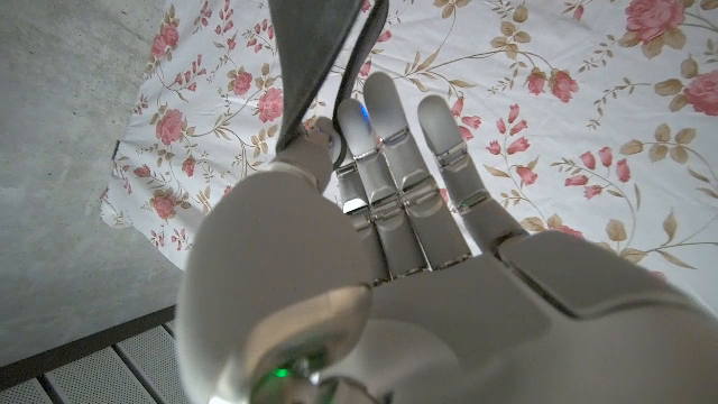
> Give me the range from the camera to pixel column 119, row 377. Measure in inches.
33.9
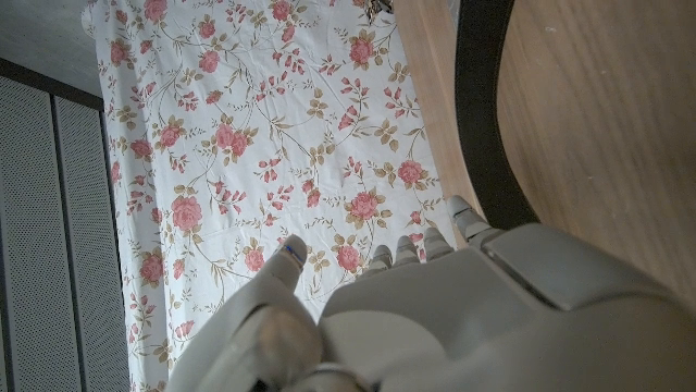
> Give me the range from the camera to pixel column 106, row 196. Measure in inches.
47.1
